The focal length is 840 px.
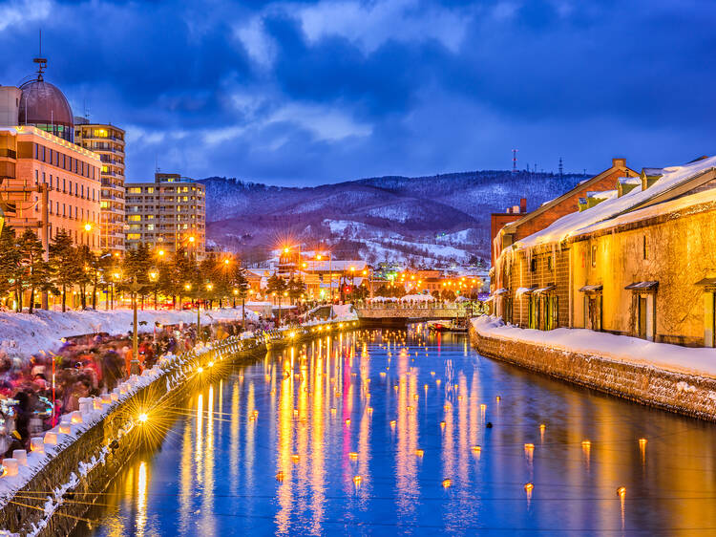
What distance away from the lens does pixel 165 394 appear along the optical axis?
1341 inches

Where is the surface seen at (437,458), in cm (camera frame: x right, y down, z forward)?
(241, 573, 2534)

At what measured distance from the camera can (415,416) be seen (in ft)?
113

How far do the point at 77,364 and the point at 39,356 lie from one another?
8.56 feet

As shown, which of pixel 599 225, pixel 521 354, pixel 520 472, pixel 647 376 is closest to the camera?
pixel 520 472

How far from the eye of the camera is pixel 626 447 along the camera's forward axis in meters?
26.6

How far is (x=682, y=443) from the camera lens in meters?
26.2

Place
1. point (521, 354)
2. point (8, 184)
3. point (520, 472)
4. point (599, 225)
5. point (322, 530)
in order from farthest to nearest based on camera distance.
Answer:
point (8, 184) → point (521, 354) → point (599, 225) → point (520, 472) → point (322, 530)

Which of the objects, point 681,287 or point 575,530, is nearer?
point 575,530

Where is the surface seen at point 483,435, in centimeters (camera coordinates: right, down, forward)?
(444, 589, 2966)

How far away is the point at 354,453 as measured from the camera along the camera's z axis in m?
25.6

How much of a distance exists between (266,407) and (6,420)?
58.8ft

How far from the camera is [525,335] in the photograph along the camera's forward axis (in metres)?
55.3

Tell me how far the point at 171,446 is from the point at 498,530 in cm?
1248

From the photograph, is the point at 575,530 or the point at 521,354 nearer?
the point at 575,530

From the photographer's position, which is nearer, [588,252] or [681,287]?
[681,287]

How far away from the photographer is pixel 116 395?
78.3 ft

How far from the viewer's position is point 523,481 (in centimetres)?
2238

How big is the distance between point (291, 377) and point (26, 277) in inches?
802

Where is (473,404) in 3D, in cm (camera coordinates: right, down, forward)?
(527, 618, 3806)

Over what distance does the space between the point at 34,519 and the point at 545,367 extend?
122ft

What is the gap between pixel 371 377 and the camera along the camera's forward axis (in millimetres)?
50969

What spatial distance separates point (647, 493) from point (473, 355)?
48838 millimetres
